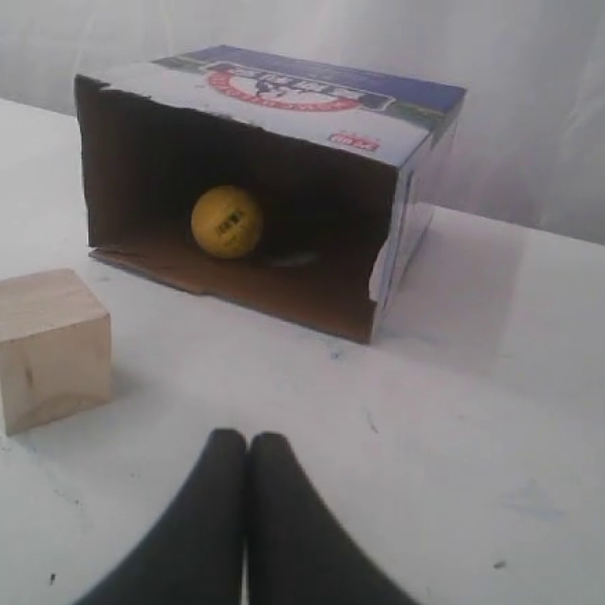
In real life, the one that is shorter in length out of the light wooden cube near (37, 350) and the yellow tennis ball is the yellow tennis ball.
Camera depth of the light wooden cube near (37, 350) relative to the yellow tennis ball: closer.
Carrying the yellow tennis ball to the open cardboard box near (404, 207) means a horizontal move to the right in the frame.
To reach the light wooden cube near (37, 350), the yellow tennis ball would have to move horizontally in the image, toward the left.
